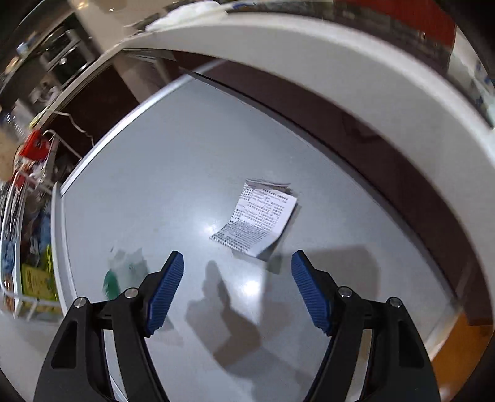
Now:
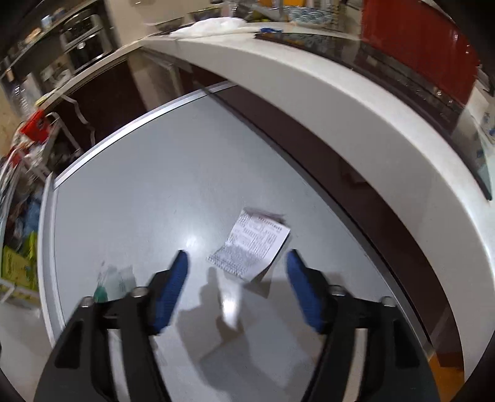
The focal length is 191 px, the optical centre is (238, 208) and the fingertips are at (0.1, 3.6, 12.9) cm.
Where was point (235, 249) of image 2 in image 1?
[241, 225]
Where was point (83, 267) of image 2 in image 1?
[95, 260]
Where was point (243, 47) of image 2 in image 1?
[219, 22]
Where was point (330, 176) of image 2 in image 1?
[335, 135]
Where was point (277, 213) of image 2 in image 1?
[282, 183]
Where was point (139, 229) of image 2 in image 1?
[144, 217]
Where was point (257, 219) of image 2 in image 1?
[261, 191]
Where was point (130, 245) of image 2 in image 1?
[137, 233]
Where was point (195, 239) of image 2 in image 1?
[199, 219]
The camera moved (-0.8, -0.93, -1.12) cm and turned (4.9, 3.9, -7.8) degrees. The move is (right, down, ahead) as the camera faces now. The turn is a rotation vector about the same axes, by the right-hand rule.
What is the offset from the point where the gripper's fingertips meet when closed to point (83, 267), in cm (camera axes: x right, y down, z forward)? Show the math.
In image 1: (95, 260)
Lens distortion: too large to triangulate
Estimated depth ≈ 16.5 cm
Right of the camera ≈ -18.7 cm
Down from the camera ≈ 7.2 cm
From the fingertips = (right, down, depth) - fingertips = (-18.7, 7.2, 16.5) - (0.1, 3.6, 12.9) = (-18.8, 3.6, 3.6) cm
Would the fingertips close on that exact spot? no
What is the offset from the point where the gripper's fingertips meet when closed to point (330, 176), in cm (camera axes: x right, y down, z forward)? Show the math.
In image 1: (335, 135)
Lens distortion: too large to triangulate
Estimated depth ≈ 19.1 cm
Right of the camera ≈ 10.1 cm
Down from the camera ≈ -3.5 cm
From the fingertips = (right, down, depth) - fingertips = (10.1, -3.5, 19.1) - (0.1, 3.6, 12.9) = (10.0, -7.1, 6.2) cm
Would the fingertips close on that exact spot? no
